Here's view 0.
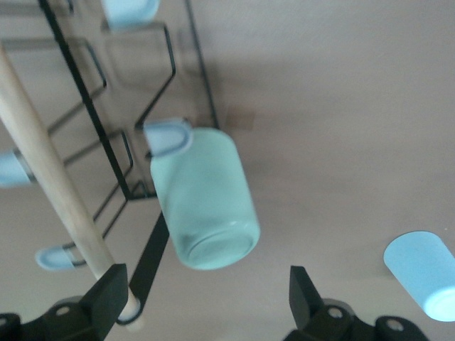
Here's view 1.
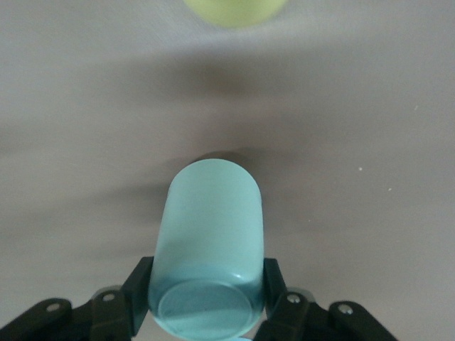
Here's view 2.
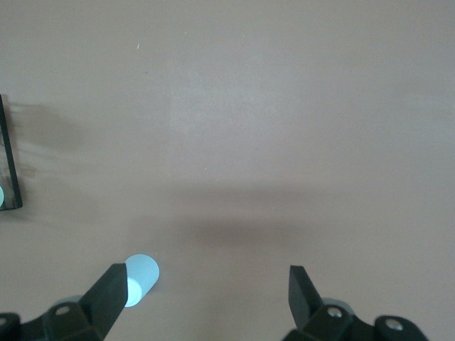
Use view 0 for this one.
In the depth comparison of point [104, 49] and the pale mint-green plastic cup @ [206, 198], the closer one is the pale mint-green plastic cup @ [206, 198].
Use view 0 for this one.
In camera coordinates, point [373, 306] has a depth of 42.3 centimeters.
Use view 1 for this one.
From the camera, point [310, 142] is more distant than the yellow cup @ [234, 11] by 3.6 centimeters.
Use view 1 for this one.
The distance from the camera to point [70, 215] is 22.3 centimeters.
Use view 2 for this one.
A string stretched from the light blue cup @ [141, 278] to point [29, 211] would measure 27.3 centimeters.
